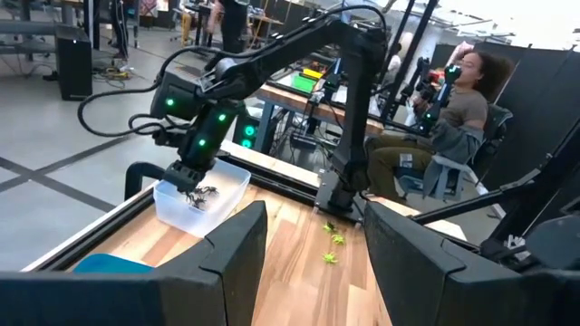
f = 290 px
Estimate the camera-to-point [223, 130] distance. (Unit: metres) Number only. 0.5
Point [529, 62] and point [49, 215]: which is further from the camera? point [529, 62]
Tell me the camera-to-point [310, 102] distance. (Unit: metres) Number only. 1.7
